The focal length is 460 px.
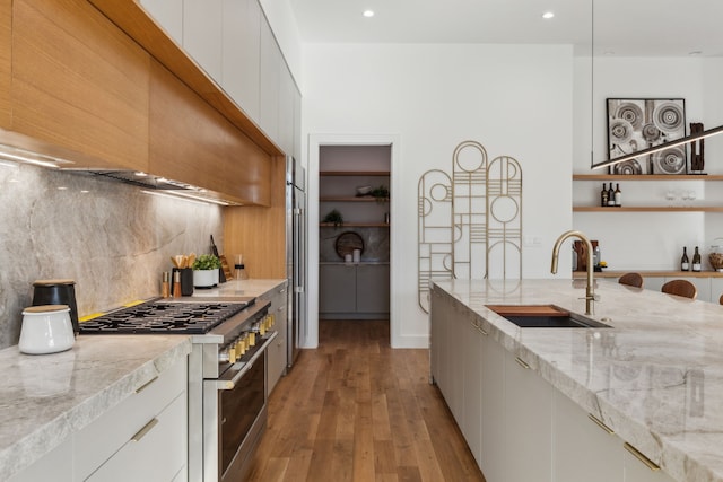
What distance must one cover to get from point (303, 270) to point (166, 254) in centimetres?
200

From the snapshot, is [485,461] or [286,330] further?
[286,330]

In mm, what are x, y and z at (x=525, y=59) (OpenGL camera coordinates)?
(1810, 2003, -5117)

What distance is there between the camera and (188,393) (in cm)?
171

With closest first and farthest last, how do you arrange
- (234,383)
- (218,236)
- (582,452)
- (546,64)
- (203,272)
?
(582,452)
(234,383)
(203,272)
(218,236)
(546,64)

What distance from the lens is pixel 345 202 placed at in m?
7.00

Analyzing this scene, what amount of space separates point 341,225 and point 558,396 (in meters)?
5.38

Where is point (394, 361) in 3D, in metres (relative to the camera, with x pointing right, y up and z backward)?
(0.32, -1.17, -4.50)

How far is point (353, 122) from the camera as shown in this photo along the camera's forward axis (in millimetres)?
5078

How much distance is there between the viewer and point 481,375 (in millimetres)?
2188

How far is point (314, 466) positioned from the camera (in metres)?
2.43

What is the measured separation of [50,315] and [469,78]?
4.73 metres

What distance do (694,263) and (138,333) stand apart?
5895mm

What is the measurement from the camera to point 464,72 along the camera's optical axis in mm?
5105

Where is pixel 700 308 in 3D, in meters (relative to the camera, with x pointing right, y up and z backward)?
(1.62, -0.32, -2.22)

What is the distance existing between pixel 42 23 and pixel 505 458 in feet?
6.74

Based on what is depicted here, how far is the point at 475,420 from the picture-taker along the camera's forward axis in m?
2.30

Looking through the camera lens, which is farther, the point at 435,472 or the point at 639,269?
the point at 639,269

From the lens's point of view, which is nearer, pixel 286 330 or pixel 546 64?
pixel 286 330

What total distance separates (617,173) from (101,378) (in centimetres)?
564

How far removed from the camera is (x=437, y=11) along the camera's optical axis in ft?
14.1

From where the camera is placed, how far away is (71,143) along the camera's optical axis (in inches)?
51.0

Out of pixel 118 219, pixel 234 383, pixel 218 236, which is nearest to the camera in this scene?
pixel 234 383
